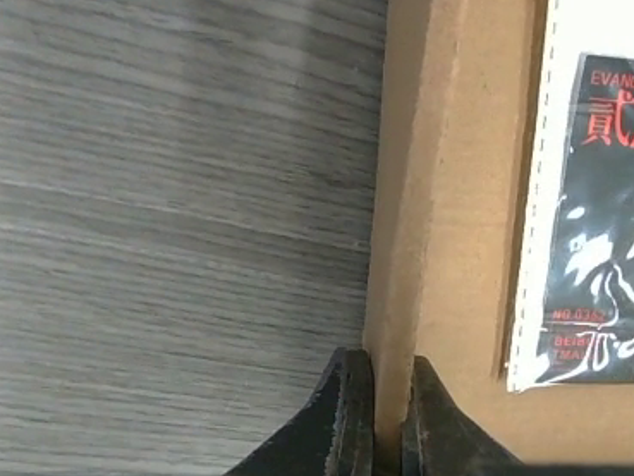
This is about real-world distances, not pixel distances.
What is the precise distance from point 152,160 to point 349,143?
0.141ft

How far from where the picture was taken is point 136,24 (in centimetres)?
14.4

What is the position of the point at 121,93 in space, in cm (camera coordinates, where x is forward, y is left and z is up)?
(14.6, 4.0, 2.9)

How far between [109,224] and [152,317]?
0.022 metres

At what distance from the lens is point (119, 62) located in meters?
0.145

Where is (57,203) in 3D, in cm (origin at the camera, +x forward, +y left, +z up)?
(14.8, 5.3, 0.7)

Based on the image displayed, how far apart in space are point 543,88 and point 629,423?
92mm

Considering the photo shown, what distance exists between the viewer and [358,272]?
0.530 feet

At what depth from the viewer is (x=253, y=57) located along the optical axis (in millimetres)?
149

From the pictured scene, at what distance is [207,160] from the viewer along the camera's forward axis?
151 millimetres

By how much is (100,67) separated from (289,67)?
3.8 cm

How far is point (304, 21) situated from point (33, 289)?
0.267 ft

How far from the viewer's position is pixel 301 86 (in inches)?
5.97

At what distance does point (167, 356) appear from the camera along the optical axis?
15.8cm

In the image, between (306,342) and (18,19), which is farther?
(306,342)

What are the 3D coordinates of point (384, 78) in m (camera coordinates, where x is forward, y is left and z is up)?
(0.153, -0.015, 0.036)

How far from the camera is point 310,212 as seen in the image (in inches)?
6.19

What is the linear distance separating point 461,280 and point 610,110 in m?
0.051

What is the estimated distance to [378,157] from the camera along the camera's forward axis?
146 mm
